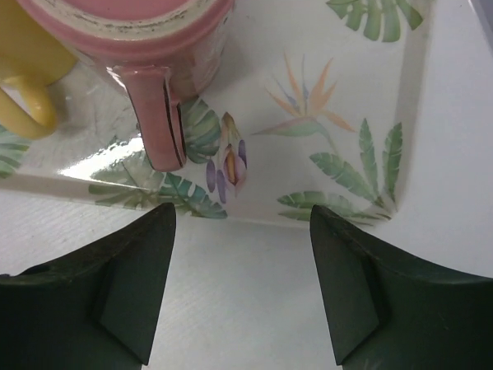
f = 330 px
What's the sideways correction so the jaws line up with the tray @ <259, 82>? 1.0 centimeters to the right.
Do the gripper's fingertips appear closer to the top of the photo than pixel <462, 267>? Yes.
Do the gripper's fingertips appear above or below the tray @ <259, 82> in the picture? Below.
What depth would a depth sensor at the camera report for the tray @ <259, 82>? Approximately 23.2 centimeters.
